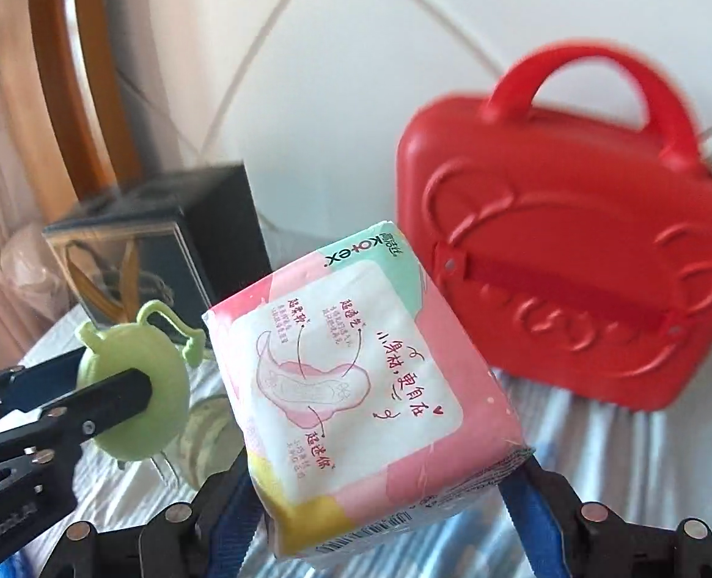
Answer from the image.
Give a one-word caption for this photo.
Gripping
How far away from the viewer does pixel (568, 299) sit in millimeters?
239mm
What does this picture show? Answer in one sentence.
A robotic gripper holds a pink Kotex package in front of a red case with a handle, a dark box-shaped bag and a light green round object.
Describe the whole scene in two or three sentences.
Black gripper jaws hold a colorful Kotex pack with Chinese writing and a drawing of a pad on it. Behind it, a red case with a raised bear-like face design stands against a pale tiled wall, with a dark box-shaped bag to the left. A light green round object is near another black mechanical part on the left, and the surface below is covered with striped blue and white cloth.
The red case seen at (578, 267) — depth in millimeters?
223mm
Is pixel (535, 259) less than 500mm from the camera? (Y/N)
Y
